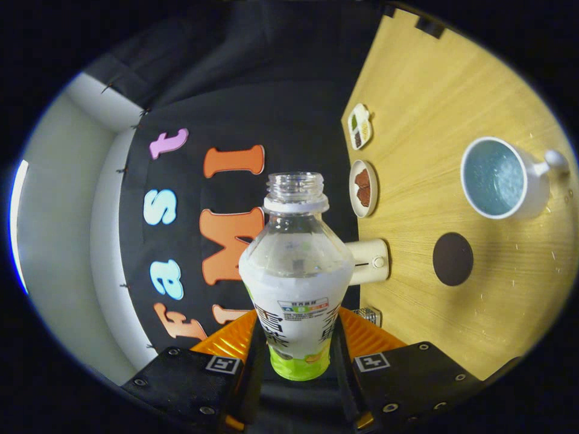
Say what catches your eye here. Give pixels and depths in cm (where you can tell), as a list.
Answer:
- coaster [453, 258]: 24.4 cm
- cup [500, 177]
- table [438, 90]
- bottle [297, 271]: 8.1 cm

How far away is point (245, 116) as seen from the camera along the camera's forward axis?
86.1cm

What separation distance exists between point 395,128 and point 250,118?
0.717 meters

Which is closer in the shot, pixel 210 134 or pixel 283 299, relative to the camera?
pixel 283 299

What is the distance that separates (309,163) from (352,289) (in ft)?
2.040

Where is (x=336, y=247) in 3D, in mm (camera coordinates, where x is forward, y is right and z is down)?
(92, 22, 17)

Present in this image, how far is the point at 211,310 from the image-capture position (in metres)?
0.766

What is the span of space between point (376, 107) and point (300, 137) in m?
0.410

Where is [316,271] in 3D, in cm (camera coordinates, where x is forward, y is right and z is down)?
(8.2, 1.2, 2.7)

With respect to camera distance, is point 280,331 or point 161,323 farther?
point 161,323

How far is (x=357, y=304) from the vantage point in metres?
0.704

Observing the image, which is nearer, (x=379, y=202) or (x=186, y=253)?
(x=379, y=202)

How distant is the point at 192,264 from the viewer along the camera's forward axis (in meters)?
0.798

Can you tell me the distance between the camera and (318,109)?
826 mm

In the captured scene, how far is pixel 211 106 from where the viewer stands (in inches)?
35.35

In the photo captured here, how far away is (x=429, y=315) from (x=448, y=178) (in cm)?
30.3

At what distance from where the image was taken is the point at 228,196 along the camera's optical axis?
0.813 m

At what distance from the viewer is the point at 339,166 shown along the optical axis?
78.1 centimetres
